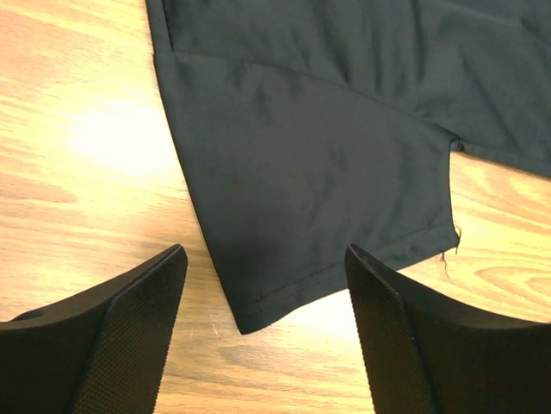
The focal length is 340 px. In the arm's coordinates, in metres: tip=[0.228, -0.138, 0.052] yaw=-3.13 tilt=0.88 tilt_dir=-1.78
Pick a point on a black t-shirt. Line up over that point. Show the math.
Black t-shirt: pixel (318, 114)
Going straight down, the gripper lands at: (248, 243)
Gap right in the picture ≈ 0.041 m
Gap up in the picture ≈ 0.074 m
Picture right, in the arm's axes = (cos(yaw), sin(yaw)) = (cos(-3.13), sin(-3.13)) = (-1.000, -0.012)
Picture up, in the arm's axes = (-sin(yaw), cos(yaw)) = (0.012, -1.000)
Move = gap right × picture right + gap up × picture up = 0.041 × (-1.000, -0.012) + 0.074 × (0.012, -1.000) = (-0.040, -0.074) m
Goal = tip + move = (0.228, -0.138) + (-0.040, -0.074) = (0.188, -0.212) m
Distance to move = √((-0.040)² + (-0.074)²) = 0.084 m
Already lined up (within 0.02 m)? 0.084 ≥ 0.02, so no
